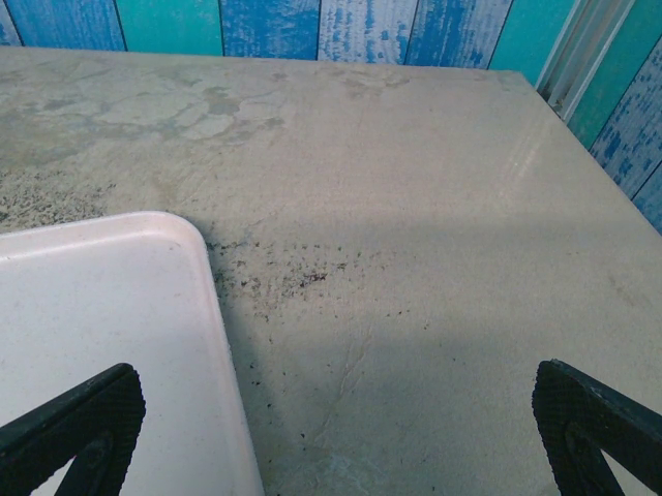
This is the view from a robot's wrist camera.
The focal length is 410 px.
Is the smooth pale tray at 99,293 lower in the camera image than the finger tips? No.
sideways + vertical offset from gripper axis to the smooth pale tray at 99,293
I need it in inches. It's 4.6 inches to the left and 1.6 inches down in the gripper's frame.
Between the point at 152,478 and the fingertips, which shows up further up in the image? The fingertips are further up in the image.
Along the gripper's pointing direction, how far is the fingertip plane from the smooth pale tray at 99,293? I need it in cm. Looks like 9.5 centimeters.
